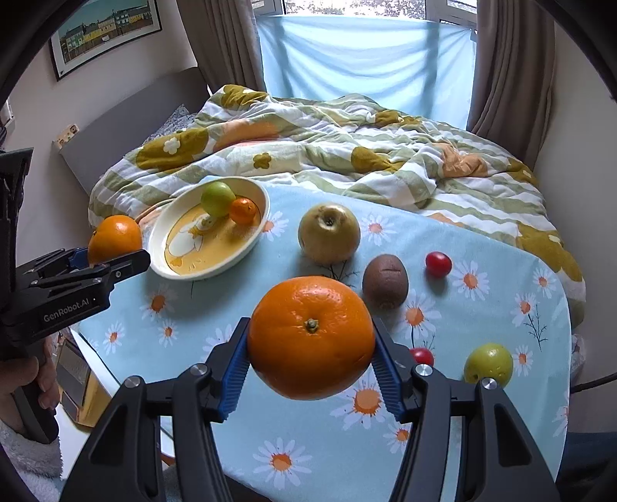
If this image were projected onto a thin translucent screen, which side of the kiwi would the green apple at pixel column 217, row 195 seem to be on, right or left, to someone standing behind the screen?
right
Were the wrist camera rolled upside down about its lens axis, would the kiwi show up to the left or right of the green apple?
left
